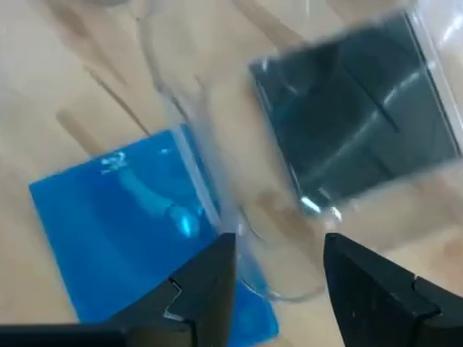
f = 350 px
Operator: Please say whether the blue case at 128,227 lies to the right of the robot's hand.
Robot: no
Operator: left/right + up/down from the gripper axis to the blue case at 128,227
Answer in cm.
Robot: 10.5 left, 6.0 down
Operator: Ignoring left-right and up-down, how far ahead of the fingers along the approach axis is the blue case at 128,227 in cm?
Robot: 14.1
